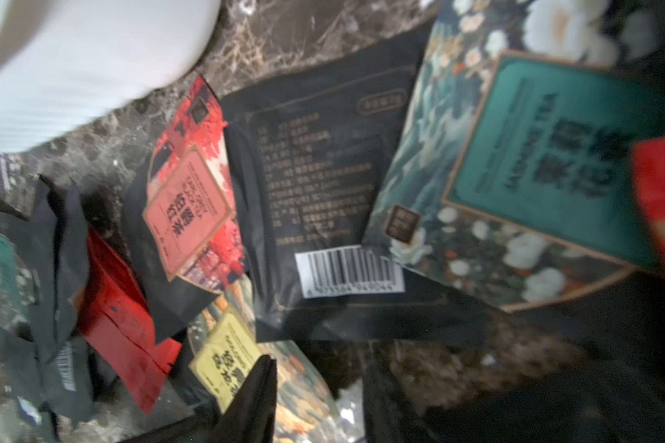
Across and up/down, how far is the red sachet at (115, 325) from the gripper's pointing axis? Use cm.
left: 10.9 and down: 2.7
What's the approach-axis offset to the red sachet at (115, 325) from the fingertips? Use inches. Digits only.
1.5
